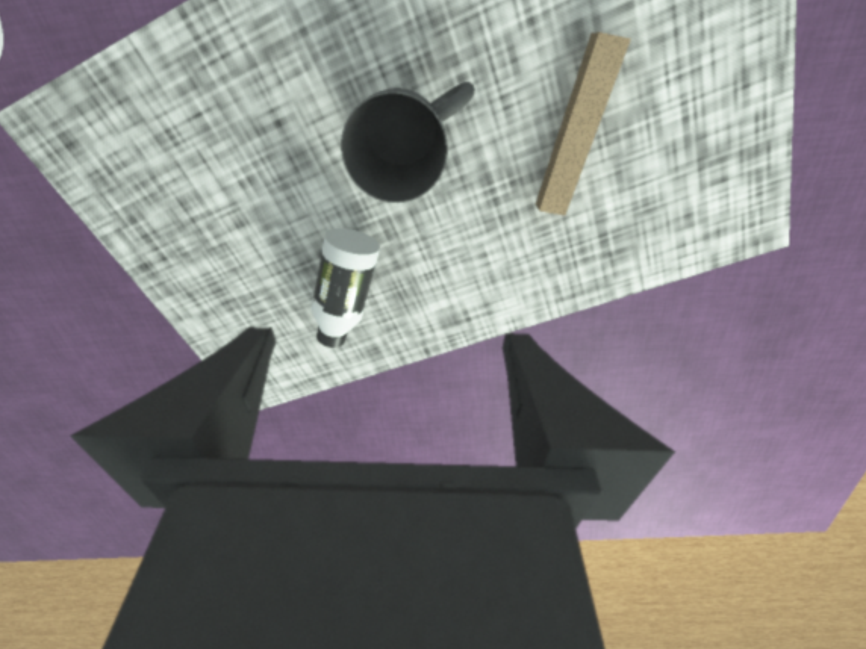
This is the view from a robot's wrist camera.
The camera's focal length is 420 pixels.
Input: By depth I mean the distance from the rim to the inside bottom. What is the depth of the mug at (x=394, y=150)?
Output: About 81 mm.
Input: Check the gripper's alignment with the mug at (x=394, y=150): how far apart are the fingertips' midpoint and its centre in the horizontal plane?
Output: About 25 mm.
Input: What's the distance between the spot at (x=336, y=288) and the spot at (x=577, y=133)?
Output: About 234 mm.
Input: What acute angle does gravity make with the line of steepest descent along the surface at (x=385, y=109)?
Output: About 89°.
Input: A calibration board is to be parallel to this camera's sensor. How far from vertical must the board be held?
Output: About 56°.
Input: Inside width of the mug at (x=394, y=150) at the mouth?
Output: About 69 mm.
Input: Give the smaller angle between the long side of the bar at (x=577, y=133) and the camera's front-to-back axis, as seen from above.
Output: About 12°.
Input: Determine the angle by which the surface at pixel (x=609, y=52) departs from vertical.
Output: About 90°.
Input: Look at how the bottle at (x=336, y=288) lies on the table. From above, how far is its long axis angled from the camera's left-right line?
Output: About 73°.
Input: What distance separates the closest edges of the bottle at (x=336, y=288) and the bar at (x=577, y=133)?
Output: About 143 mm.
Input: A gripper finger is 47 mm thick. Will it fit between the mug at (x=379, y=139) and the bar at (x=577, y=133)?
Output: Yep.
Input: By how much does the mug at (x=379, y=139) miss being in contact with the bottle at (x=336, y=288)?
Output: About 64 mm.
